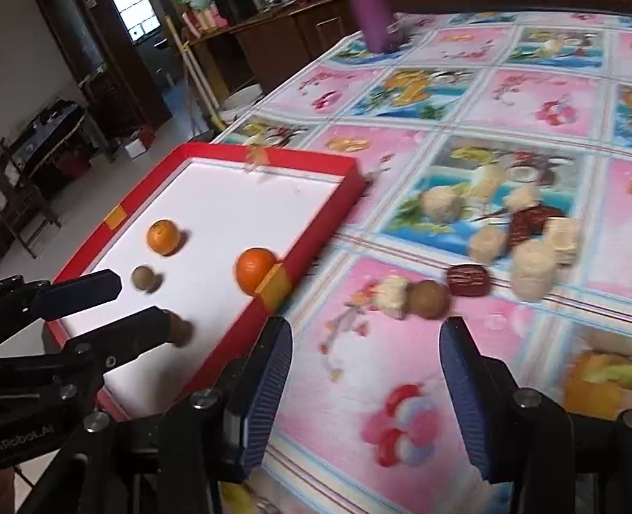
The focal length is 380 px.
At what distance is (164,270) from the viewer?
32.3 centimetres

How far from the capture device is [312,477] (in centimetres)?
17.0

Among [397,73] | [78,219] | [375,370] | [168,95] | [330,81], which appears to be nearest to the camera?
[375,370]

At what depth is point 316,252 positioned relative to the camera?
27.2 cm

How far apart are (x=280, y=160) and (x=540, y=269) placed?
25.2cm

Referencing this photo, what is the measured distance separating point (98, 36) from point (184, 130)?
54.91 inches

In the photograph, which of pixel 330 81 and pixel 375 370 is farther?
pixel 330 81

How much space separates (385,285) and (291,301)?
0.242 ft

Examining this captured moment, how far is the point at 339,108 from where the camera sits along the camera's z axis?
1.411ft

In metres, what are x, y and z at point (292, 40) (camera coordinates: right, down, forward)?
(-0.122, -0.902, 1.421)

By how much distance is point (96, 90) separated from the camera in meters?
3.505

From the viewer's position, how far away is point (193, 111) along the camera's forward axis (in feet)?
7.795

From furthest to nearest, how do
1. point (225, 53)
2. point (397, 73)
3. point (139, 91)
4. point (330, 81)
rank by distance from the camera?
point (139, 91), point (225, 53), point (330, 81), point (397, 73)

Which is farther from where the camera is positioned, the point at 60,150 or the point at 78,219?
the point at 60,150

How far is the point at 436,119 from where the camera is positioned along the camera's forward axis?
0.340m

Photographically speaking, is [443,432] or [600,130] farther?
[600,130]

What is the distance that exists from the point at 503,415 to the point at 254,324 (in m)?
0.182

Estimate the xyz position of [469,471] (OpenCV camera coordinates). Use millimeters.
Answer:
(66, 99, 143)

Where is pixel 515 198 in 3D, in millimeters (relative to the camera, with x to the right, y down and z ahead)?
(122, -35, 210)

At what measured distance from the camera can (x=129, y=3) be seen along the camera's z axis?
154.02 inches

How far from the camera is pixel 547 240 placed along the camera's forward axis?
0.595ft

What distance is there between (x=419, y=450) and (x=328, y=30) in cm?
158.7

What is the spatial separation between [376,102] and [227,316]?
0.959ft
